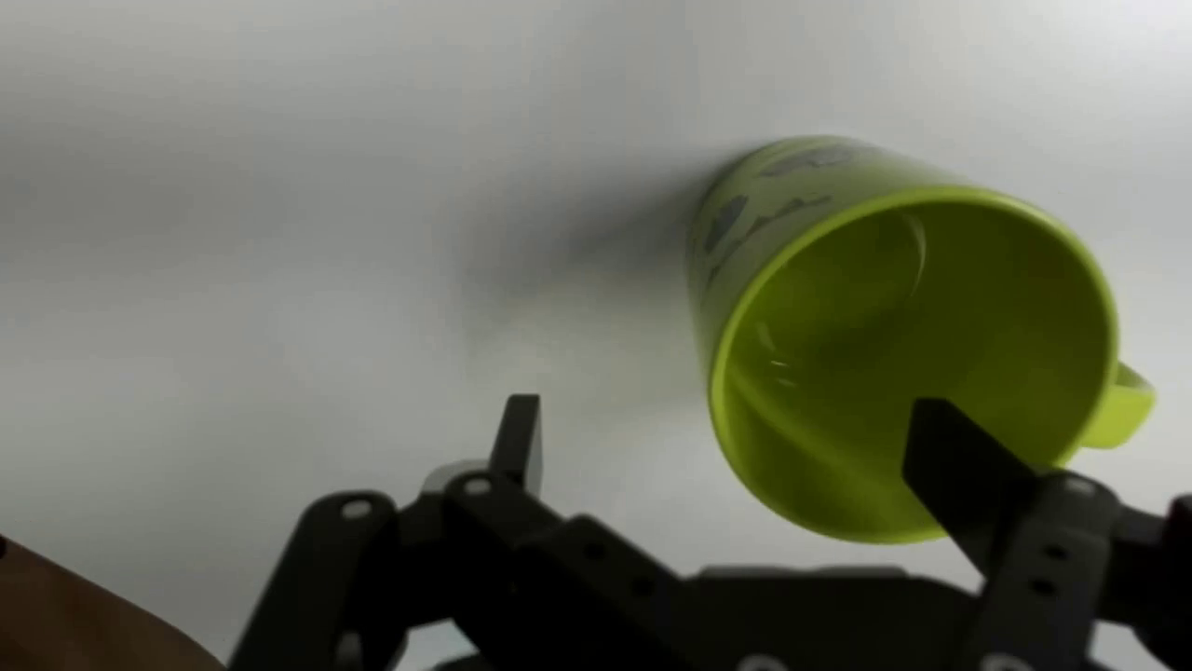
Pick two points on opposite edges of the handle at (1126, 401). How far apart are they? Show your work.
True size: about 2.0 cm
Edge pixels: (1104, 447), (1139, 376)
Size in pixels = sqrt((1139 - 1104)^2 + (447 - 376)^2) = 79 px
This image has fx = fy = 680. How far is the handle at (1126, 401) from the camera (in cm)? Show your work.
Depth = focal length * true size / size in pixels = 680 * 2.0 / 79 = 17.2 cm
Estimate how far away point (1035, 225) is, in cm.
14.2
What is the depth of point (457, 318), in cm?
25.0
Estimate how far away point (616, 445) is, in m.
0.269
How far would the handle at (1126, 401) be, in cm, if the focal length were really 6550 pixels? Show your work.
Depth = focal length * true size / size in pixels = 6550 * 2.0 / 79 = 165.8 cm
